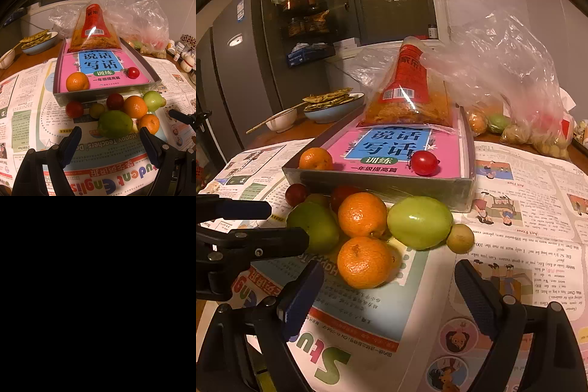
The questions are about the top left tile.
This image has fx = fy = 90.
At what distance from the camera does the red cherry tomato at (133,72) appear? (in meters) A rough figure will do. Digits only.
0.20
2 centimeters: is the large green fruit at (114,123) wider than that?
yes
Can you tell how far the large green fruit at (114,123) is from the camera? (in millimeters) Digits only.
124
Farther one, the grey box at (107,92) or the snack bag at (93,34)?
snack bag
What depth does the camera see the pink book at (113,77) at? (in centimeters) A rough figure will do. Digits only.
21
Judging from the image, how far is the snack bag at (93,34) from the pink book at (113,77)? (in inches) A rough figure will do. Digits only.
7
